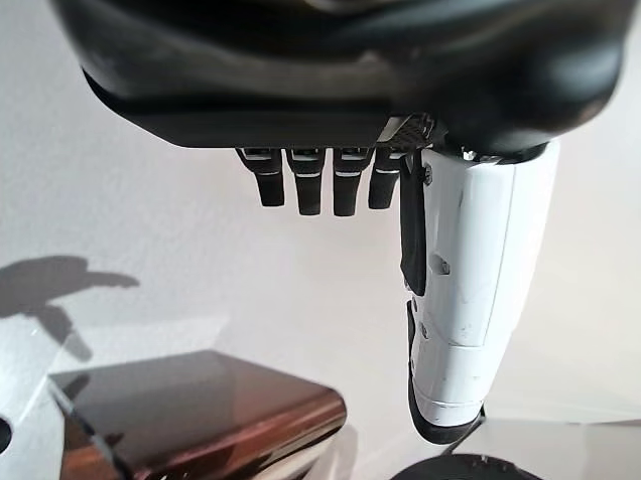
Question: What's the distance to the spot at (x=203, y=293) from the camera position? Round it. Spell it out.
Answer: sixty-eight centimetres

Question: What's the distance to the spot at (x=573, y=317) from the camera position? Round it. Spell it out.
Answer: one hundred thirty-two centimetres

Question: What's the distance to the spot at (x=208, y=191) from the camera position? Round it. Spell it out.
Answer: seventy-four centimetres

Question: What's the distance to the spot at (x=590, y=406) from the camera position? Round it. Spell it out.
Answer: one hundred thirty-five centimetres

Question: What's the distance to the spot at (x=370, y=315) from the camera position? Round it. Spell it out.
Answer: one hundred nine centimetres

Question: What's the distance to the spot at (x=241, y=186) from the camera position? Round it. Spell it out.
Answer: eighty-one centimetres

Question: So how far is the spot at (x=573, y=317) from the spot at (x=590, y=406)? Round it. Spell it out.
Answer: forty centimetres

